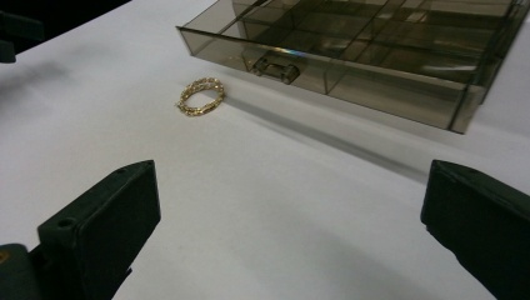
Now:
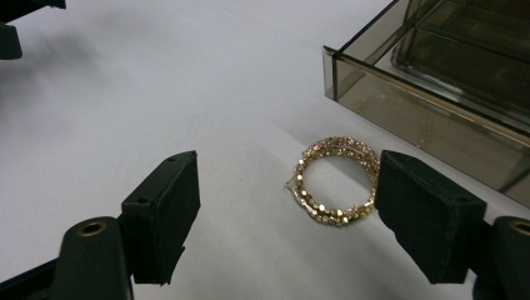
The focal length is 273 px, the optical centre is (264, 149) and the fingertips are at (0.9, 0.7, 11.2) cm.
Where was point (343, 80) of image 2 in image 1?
[192, 43]
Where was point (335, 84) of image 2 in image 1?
[188, 46]
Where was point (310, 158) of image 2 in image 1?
[189, 91]
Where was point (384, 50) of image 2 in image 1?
[224, 29]
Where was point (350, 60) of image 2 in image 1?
[190, 30]
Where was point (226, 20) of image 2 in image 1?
[157, 40]
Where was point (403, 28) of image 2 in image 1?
[233, 20]
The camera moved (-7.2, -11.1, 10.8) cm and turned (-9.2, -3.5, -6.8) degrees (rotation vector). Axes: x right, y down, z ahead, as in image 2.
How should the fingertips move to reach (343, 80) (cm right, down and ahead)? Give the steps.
Match in image 1: (192, 43)
Lens distortion: small
Without the rotation = (192, 43) rotated by (9.2, 3.5, 6.8) degrees = (221, -17)
Disparity in x = 221 − 343 = -122 px
Pixels from centre = 221 − 264 = -43 px
Depth = (focal length × move right − pixels from centre × move ahead) ÷ disparity = (273 × (-7.2) − (-43) × 10.8) ÷ (-122) = (-1965.6 − (-464.4)) ÷ (-122) = -1501.2 ÷ (-122) = 12.3 cm
Right of the camera = (x − centre x) × depth ÷ focal length = (343 − 264) × 12.3 ÷ 273 = 3.6 cm
Down from the camera = (y − centre y) × depth ÷ focal length = (80 − 149) × 12.3 ÷ 273 = -3.1 cm
From the fingertips = (right, down, depth) − fingertips = (3.6, -3.1, 12.3) − (0.9, 0.7, 11.2) = (2.7, -3.8, 1.1) cm
Between the fingers? no
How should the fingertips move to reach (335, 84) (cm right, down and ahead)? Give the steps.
Match in image 1: (188, 46)
Lens distortion: small
Without the rotation = (188, 46) rotated by (9.2, 3.5, 6.8) degrees = (217, -14)
Disparity in x = 217 − 335 = -118 px
Pixels from centre = 217 − 264 = -47 px
Depth = (focal length × move right − pixels from centre × move ahead) ÷ disparity = (273 × (-7.2) − (-47) × 10.8) ÷ (-118) = (-1965.6 − (-507.6)) ÷ (-118) = -1458 ÷ (-118) = 12.4 cm
Right of the camera = (x − centre x) × depth ÷ focal length = (335 − 264) × 12.4 ÷ 273 = 3.2 cm
Down from the camera = (y − centre y) × depth ÷ focal length = (84 − 149) × 12.4 ÷ 273 = -3.0 cm
From the fingertips = (right, down, depth) − fingertips = (3.2, -3.0, 12.4) − (0.9, 0.7, 11.2) = (2.3, -3.7, 1.2) cm
Between the fingers? no
